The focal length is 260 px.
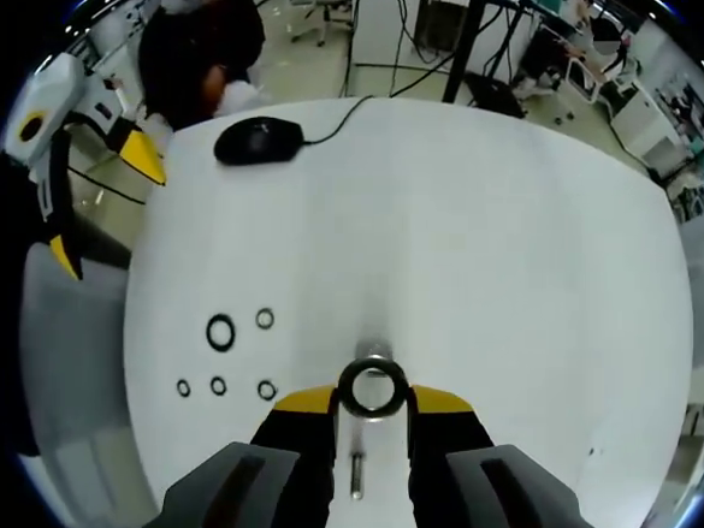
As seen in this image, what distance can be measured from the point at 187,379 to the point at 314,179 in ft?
0.782

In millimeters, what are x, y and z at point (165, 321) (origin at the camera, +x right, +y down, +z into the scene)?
(-196, 57, 211)

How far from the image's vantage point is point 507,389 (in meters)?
0.184

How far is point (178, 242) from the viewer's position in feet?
0.770

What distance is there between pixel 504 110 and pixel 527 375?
1629 mm

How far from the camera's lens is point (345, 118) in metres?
0.265

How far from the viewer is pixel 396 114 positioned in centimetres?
27.0

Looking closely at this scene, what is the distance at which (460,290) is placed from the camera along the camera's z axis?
0.212 meters

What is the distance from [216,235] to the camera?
0.234 metres

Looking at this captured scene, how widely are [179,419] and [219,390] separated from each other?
0.071 metres

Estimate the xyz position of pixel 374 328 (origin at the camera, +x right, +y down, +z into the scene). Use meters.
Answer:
(0.019, 0.053, 0.205)

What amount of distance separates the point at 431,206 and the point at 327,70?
1.667 meters

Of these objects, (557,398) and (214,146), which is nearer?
(557,398)

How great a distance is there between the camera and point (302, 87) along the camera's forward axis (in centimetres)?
127.7

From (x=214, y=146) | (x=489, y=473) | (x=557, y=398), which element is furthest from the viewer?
(x=214, y=146)

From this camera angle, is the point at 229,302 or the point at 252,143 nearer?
the point at 229,302

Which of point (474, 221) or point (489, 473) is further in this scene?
point (474, 221)

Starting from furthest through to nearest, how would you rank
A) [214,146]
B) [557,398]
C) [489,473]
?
[214,146]
[557,398]
[489,473]

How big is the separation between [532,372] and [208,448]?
0.329m

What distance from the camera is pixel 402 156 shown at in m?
0.252

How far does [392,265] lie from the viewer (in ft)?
0.721

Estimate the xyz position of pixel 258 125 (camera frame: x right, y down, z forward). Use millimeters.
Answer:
(-102, -150, 234)

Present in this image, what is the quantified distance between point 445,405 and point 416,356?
0.123 meters
